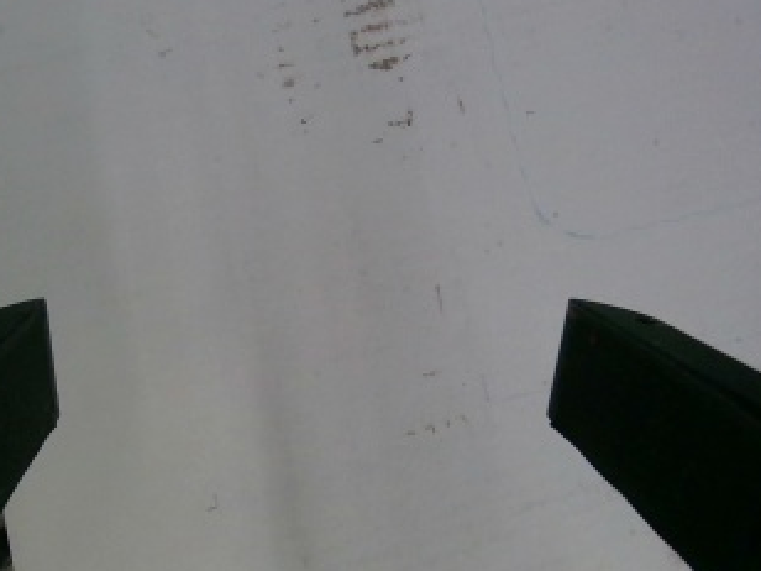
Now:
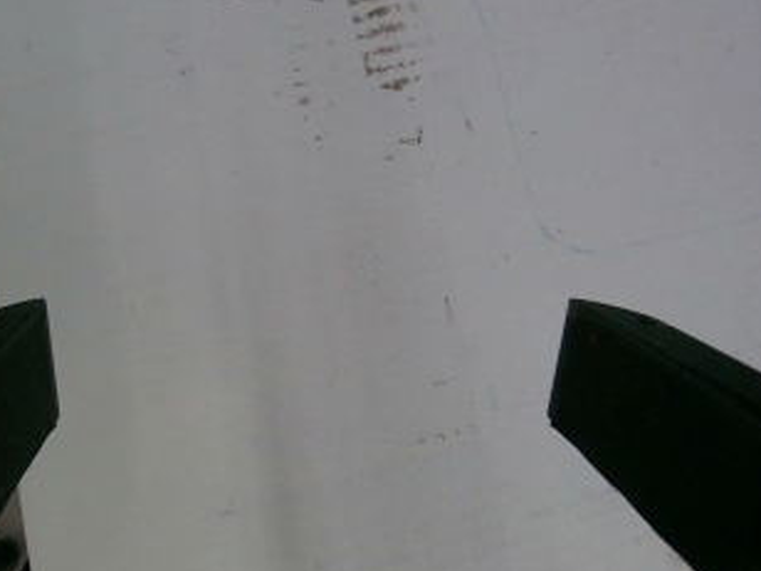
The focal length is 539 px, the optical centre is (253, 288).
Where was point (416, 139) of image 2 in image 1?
[406, 121]
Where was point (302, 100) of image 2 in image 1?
[287, 81]
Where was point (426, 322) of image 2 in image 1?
[416, 311]
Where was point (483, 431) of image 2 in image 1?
[474, 422]
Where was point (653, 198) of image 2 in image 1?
[654, 180]
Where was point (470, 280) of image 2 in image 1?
[462, 267]
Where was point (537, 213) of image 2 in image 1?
[532, 197]
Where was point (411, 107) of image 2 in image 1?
[401, 87]
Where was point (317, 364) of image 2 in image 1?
[303, 356]
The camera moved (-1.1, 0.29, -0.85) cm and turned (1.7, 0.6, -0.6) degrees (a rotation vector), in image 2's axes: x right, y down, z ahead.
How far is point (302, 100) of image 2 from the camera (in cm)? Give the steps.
In image 1: (287, 81)
Lens distortion: small
Without the rotation = (287, 81) rotated by (-1.7, -0.6, 0.6) degrees = (283, 100)
Parallax in x = 283 - 302 = -19 px
Pixels from centre = 283 - 253 = 30 px
Depth = (focal length × move right - pixels from centre × move ahead) / parallax = (539 × (-1.1) - 30 × (-0.85)) / (-19) = (-592.9 - (-25.5)) / (-19) = -567.4 / (-19) = 29.9 cm
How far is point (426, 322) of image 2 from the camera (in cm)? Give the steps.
In image 1: (416, 311)
Lens distortion: small
Without the rotation = (416, 311) rotated by (-1.7, -0.6, 0.6) degrees = (410, 329)
Parallax in x = 410 - 426 = -16 px
Pixels from centre = 410 - 253 = 157 px
Depth = (focal length × move right - pixels from centre × move ahead) / parallax = (539 × (-1.1) - 157 × (-0.85)) / (-16) = (-592.9 - (-133.45)) / (-16) = -459.45 / (-16) = 28.7 cm
